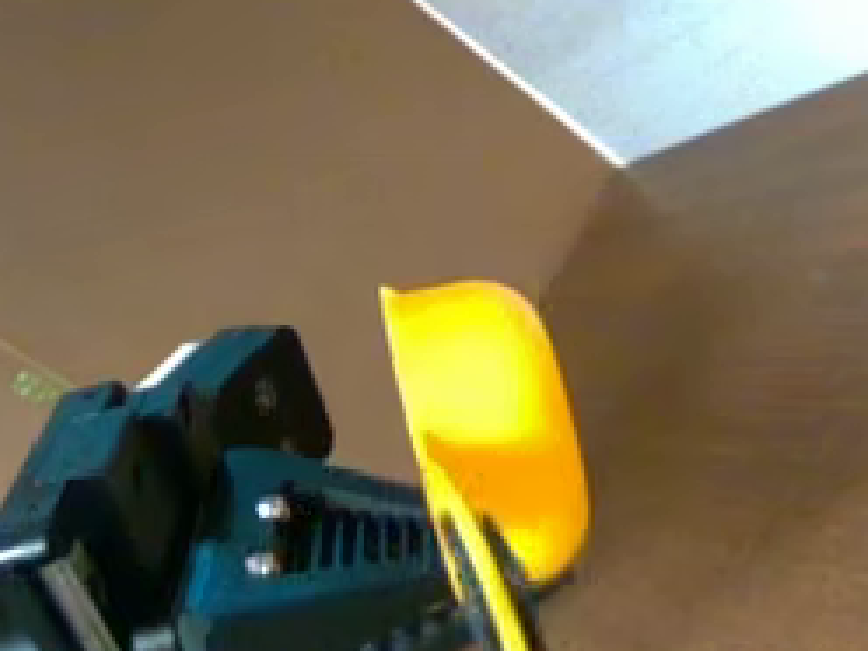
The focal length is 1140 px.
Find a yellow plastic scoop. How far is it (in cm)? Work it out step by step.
Pixel: (470, 348)
Edge pixels: (433, 514), (583, 477)
Size in the image = sqrt((583 - 433)^2 + (514 - 477)^2) = 154 px
Actual size ≈ 3.1 cm
Depth = focal length * actual size / size in the image = 1140 * 3.1 / 154 = 22.9 cm
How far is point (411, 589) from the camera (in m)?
0.230
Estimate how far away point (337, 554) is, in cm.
25.0
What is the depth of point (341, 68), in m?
0.923
